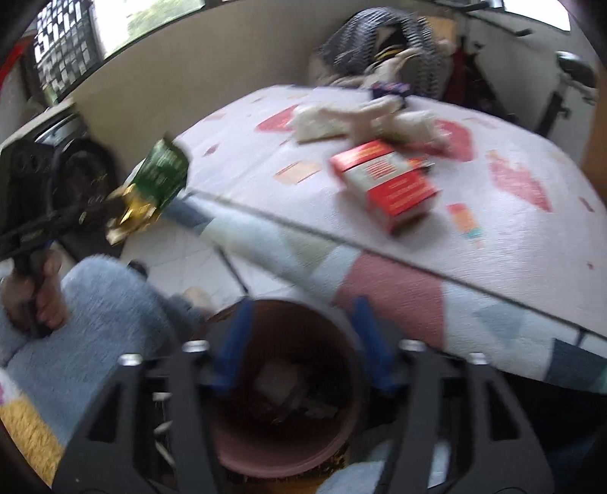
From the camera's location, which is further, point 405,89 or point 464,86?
point 464,86

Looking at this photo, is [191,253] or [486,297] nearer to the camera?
[486,297]

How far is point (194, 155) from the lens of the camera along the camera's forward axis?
36.3 cm

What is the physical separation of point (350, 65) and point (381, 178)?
0.891 metres

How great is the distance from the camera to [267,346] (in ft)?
1.354

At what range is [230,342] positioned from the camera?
0.277 ft

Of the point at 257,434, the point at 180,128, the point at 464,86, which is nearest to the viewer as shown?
the point at 257,434

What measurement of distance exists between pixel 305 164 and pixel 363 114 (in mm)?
101

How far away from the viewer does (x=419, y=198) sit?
0.530 feet

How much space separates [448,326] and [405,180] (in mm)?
117

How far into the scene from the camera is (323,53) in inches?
30.30

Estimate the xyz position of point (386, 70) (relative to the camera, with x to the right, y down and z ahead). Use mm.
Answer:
(261, -546, 556)

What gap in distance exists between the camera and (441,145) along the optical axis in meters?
0.253

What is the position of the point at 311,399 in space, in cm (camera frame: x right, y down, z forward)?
(1.5, 32.3, 40.6)

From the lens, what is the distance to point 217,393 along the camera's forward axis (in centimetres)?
6.6

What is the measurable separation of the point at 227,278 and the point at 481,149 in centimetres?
81.8

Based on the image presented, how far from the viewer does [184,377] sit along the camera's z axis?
0.199 ft

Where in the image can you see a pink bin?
[285, 448]
